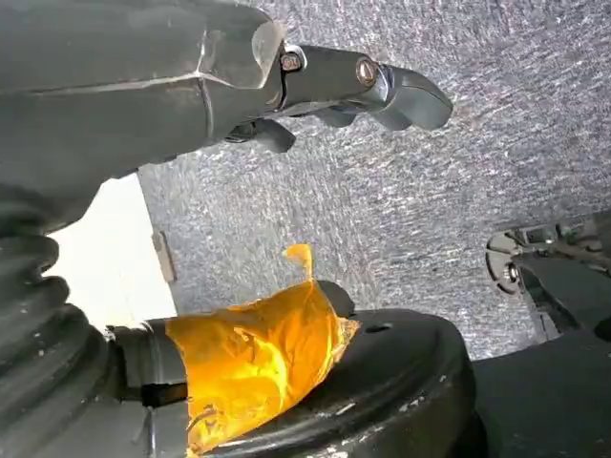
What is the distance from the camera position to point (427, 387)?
0.339 ft

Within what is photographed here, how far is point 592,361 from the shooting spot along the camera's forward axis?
0.534ft

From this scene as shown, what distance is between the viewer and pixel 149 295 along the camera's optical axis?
60.13 inches

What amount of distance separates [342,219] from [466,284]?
290 mm

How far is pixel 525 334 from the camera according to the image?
24.40 inches

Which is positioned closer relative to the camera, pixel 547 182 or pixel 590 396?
pixel 590 396

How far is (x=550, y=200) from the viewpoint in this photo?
21.44 inches

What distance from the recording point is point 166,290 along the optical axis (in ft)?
5.13

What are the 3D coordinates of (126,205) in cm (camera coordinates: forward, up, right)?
(154.3, 8.4, -64.0)

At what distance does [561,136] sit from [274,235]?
0.69m

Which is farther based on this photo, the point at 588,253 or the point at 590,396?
the point at 588,253

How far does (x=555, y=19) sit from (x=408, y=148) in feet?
0.93

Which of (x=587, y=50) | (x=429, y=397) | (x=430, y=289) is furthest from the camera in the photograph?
(x=430, y=289)

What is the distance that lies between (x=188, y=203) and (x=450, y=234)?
35.78 inches

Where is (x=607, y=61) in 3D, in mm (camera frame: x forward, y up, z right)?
(467, 208, 374)

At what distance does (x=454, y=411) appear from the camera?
0.350 ft

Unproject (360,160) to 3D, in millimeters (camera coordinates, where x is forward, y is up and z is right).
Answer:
(792, 133, 108)

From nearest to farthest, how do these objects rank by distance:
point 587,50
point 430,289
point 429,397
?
1. point 429,397
2. point 587,50
3. point 430,289

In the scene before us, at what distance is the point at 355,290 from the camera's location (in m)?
0.87

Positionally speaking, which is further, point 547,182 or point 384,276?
point 384,276

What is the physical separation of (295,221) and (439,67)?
48.2cm

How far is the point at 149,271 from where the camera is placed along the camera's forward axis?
1.54 metres
